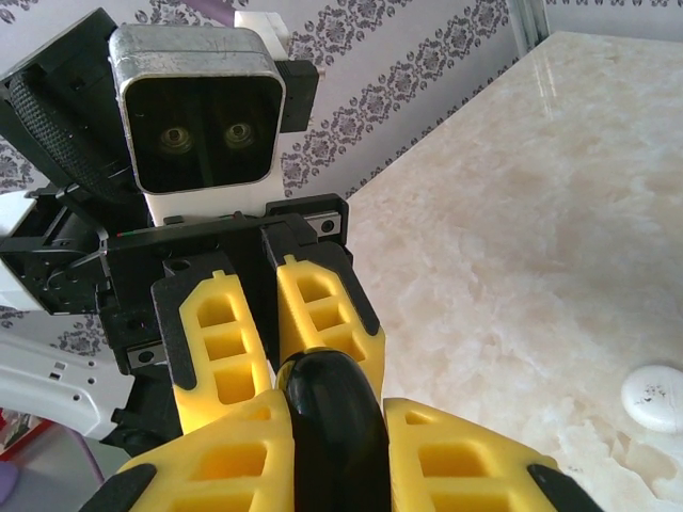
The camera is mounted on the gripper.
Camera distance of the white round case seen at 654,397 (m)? roughly 0.301 meters
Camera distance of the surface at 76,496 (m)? roughly 0.583 meters
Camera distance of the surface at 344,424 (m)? roughly 0.078 meters
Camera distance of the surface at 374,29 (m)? roughly 0.645 meters
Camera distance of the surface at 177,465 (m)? roughly 0.063 meters
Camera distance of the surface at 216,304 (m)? roughly 0.126 meters
